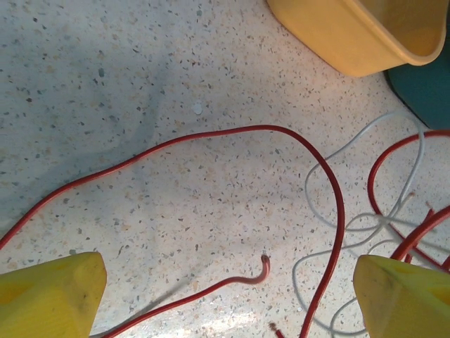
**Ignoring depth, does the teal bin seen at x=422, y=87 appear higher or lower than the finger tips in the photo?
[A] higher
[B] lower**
[A]

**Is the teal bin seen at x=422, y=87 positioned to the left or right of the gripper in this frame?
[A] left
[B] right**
[B]

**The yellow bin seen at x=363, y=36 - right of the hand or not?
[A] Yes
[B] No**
[A]

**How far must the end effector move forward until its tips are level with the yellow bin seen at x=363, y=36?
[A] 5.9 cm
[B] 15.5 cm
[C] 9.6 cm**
[B]

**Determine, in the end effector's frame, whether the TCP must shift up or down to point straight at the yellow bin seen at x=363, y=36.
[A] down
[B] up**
[B]

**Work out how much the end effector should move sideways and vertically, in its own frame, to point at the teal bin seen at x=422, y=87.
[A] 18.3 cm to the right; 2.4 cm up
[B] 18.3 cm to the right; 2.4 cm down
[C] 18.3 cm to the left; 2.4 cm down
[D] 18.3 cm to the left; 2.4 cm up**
[A]

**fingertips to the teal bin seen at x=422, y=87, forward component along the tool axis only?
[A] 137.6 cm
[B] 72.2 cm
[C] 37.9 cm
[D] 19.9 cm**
[D]

